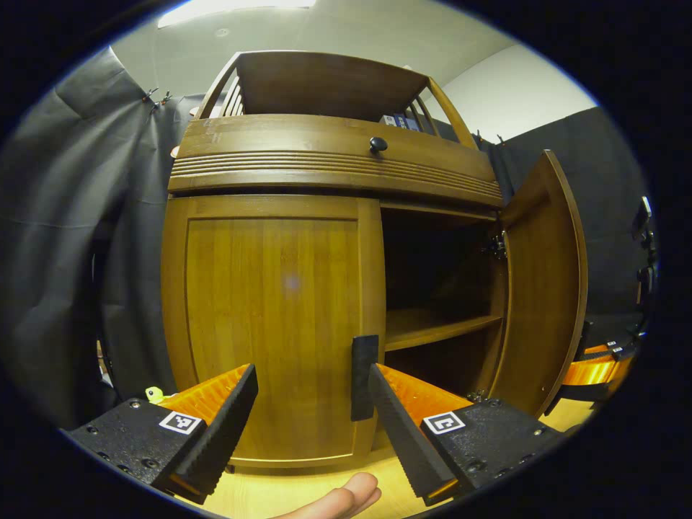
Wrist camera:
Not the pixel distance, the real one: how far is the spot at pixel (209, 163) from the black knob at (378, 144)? ~22.0 cm
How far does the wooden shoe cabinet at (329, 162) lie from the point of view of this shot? ~26.8 cm
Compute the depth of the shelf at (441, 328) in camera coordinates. ~34.2 cm
